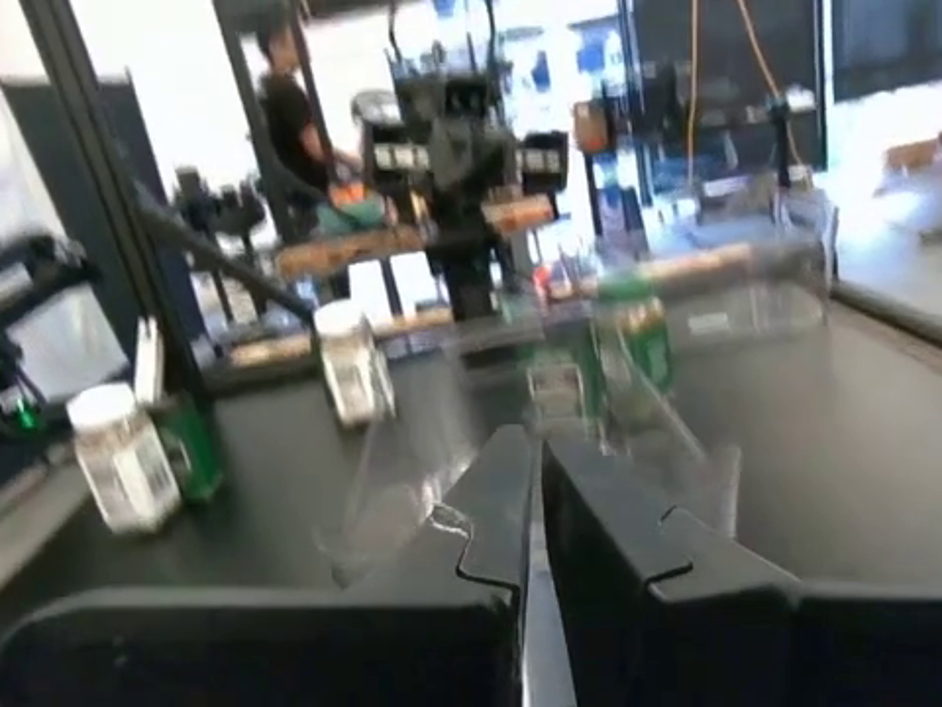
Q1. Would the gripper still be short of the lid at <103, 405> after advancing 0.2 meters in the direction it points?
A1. yes

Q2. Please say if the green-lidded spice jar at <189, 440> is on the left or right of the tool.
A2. left

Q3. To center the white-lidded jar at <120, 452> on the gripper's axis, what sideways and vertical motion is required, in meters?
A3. left 0.237 meters, down 0.142 meters

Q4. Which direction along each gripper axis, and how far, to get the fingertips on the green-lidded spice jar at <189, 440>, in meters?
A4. left 0.213 meters, down 0.155 meters, forward 0.287 meters

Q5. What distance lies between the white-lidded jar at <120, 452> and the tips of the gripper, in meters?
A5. 0.371 meters

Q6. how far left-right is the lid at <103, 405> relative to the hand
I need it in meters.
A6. left 0.251 meters

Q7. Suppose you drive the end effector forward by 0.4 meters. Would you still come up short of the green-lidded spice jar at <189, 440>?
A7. no

